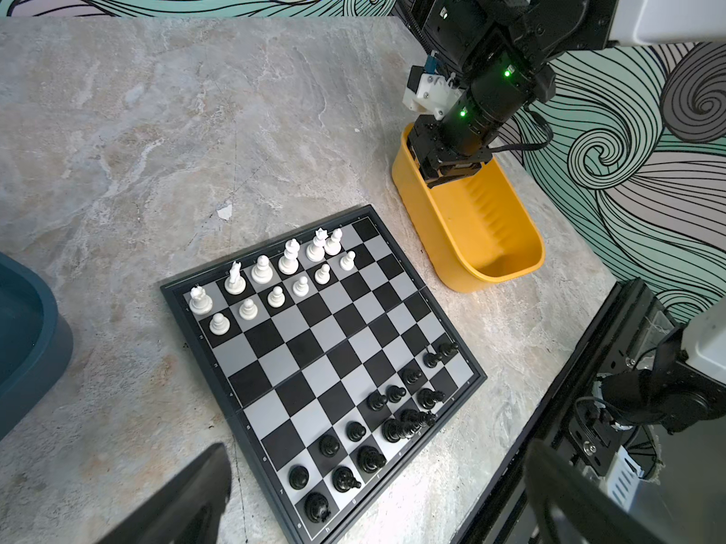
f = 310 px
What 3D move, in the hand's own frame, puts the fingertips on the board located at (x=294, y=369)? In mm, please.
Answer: Left by 74 mm; down by 110 mm; forward by 160 mm.
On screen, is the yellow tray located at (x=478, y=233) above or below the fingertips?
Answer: Above.
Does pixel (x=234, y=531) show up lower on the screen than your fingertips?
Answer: Yes.
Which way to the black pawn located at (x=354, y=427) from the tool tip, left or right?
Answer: Left.
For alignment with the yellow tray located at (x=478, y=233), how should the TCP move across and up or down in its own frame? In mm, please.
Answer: Right by 170 mm; down by 70 mm.
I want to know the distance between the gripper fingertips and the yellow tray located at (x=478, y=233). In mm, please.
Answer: 445 mm.
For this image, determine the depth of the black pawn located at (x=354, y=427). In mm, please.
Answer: 280 mm.
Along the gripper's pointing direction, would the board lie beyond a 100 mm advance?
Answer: Yes.
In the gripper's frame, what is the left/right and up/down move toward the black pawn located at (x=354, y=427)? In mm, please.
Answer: Left by 18 mm; down by 151 mm.
